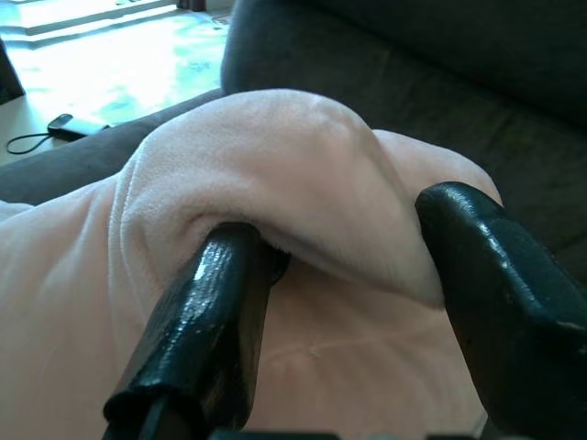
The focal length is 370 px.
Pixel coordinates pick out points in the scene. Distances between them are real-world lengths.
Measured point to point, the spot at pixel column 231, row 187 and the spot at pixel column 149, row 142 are thirty-two millimetres apart.
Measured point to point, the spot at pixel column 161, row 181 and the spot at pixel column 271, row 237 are thirty millimetres apart.
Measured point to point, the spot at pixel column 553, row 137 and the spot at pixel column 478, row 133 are seventy-three millimetres apart.
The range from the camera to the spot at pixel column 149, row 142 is ninety-five millimetres.
